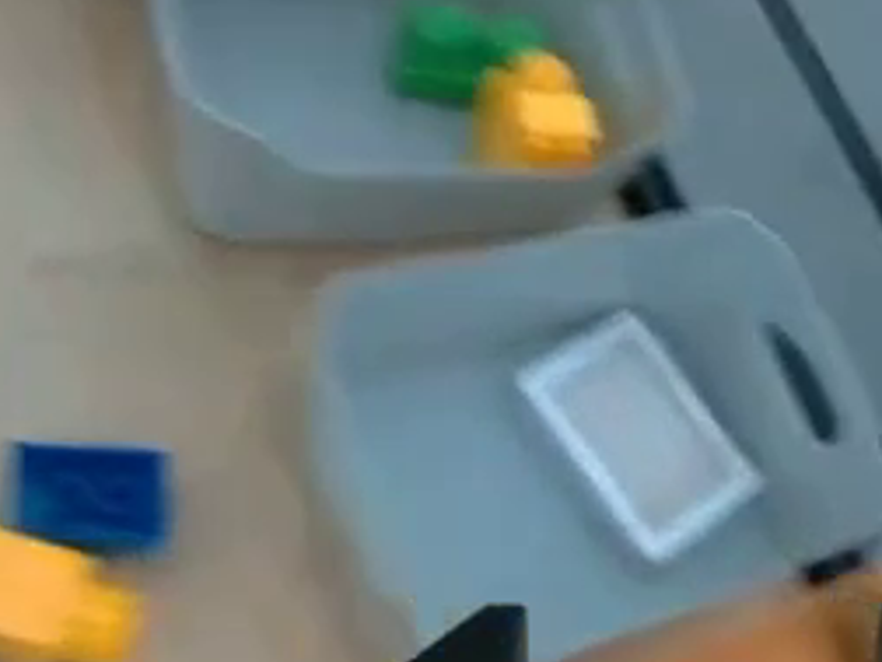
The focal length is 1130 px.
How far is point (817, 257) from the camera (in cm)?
177.9
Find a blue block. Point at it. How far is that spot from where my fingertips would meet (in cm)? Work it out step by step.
Where the fingertips would meet: at (699, 648), depth ≈ 10.9 cm
Blue block: at (89, 495), depth ≈ 36.5 cm
Forward = object depth - fingertip depth = 36.5 - 10.9 = 25.6 cm
Right of the fingertips ≈ -17.2 cm
Down from the fingertips ≈ -0.6 cm
Distance = sqrt(forward^2 + right^2 + down^2) = sqrt(25.6^2 + (-17.2)^2 + (-0.6)^2) = 30.8 cm
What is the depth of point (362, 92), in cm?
49.2
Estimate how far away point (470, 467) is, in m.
0.442
